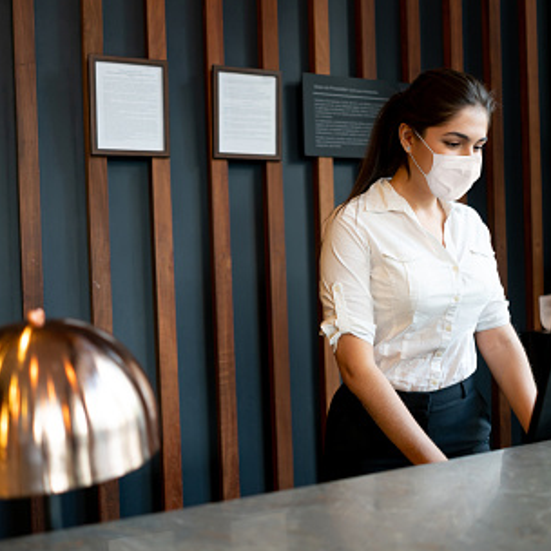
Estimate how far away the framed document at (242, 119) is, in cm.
251.4
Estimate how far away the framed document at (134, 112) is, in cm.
231.4
